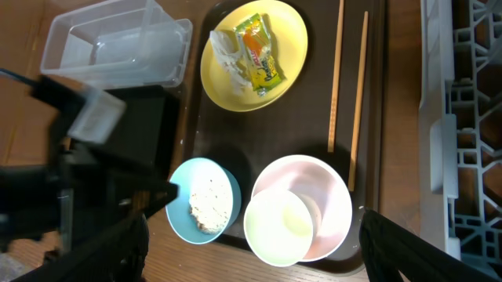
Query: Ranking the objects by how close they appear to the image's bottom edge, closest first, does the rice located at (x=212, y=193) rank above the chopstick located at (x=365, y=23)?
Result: yes
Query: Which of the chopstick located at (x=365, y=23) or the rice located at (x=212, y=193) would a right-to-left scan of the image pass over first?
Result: the chopstick
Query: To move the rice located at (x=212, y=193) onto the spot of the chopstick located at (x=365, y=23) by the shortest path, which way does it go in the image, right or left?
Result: right
